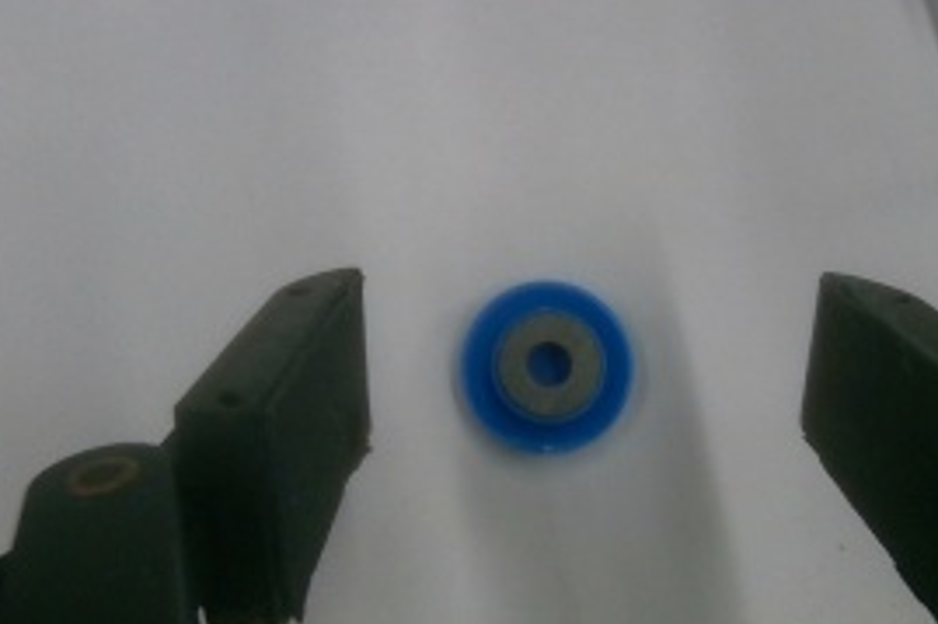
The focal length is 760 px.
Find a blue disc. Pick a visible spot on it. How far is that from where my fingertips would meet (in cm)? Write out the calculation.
Where the fingertips would meet: pixel (578, 312), depth ≈ 11.2 cm
Blue disc: pixel (549, 395), depth ≈ 12.8 cm
Ahead = object depth − fingertip depth = 12.8 − 11.2 = 1.6 cm
Right of the fingertips ≈ -0.4 cm
Down from the fingertips ≈ 1.5 cm
Straight-line distance = √(ahead² + right² + down²) = √(1.6² + (-0.4)² + 1.5²) = 2.2 cm
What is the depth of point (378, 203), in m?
0.141
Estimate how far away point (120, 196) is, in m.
0.139
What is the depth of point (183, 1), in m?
0.147
